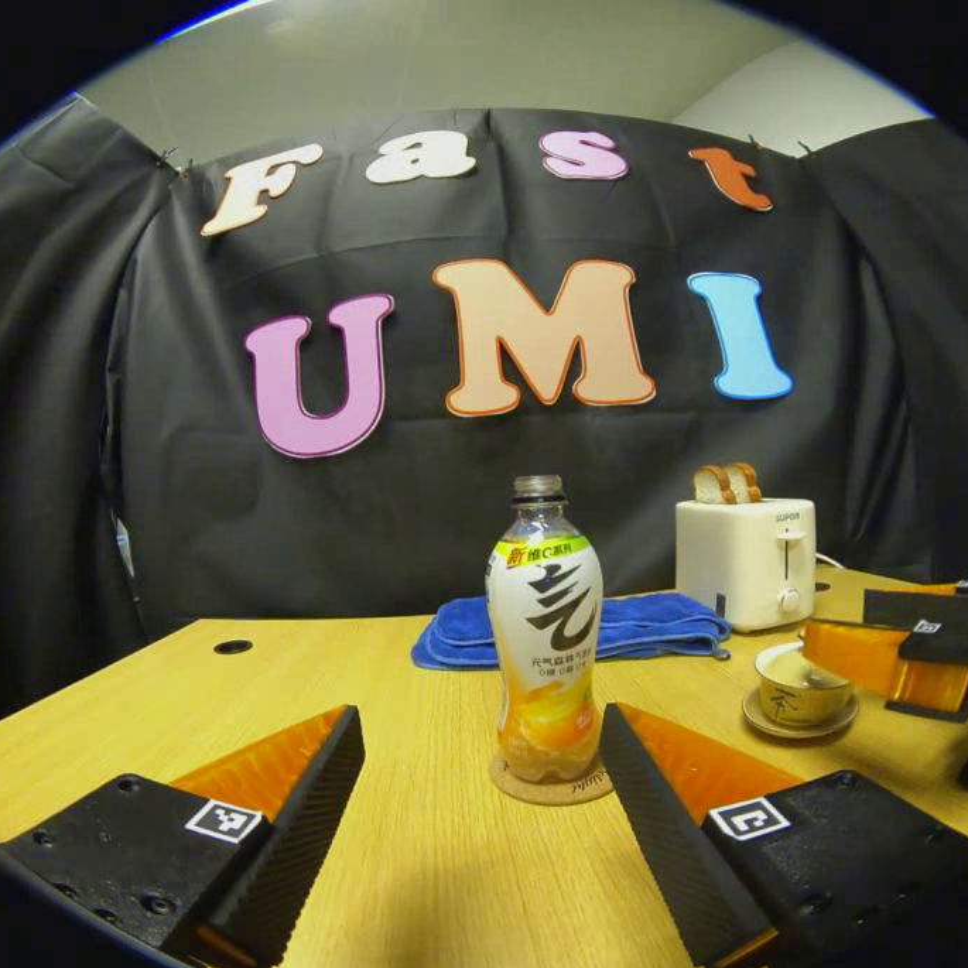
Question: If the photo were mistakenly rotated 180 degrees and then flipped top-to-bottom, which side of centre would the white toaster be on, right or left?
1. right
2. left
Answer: 2

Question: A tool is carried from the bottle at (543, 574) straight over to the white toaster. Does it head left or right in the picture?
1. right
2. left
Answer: 1

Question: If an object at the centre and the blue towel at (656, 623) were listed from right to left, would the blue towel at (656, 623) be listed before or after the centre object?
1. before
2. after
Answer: 1

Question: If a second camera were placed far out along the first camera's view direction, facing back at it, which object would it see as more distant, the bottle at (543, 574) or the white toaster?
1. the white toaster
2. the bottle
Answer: 2

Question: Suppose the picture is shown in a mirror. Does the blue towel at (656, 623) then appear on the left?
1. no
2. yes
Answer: 2

